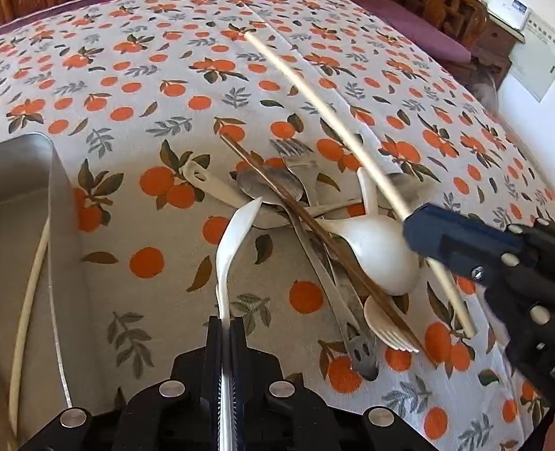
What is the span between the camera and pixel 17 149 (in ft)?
0.486

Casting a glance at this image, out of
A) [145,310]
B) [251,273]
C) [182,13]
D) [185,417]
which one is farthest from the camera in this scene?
[182,13]

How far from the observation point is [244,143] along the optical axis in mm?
245

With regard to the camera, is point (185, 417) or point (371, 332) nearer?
point (185, 417)

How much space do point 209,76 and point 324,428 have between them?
1.034 ft

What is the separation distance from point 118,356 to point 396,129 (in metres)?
0.310

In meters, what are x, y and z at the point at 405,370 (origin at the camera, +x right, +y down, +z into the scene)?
(0.082, 0.085, 0.169)

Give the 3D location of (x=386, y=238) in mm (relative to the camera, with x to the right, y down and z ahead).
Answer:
(68, 7, 190)

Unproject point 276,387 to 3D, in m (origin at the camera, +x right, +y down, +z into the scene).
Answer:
(0.001, 0.044, 0.079)

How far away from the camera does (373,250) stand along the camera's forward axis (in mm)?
187

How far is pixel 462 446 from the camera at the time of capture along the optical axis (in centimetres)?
14.5

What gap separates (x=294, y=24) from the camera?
42.5cm

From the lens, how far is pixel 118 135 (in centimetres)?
22.9

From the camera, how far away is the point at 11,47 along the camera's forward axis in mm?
319

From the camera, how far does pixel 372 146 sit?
276mm

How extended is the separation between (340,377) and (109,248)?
15.7 cm

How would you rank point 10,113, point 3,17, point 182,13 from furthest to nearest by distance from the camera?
point 3,17, point 182,13, point 10,113

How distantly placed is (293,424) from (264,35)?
0.439 metres

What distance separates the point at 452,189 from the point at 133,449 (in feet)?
1.011

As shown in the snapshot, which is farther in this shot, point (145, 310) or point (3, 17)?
point (3, 17)

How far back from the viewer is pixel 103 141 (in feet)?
0.734

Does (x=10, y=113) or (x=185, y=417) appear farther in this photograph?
(x=10, y=113)

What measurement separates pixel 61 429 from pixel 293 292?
0.147m
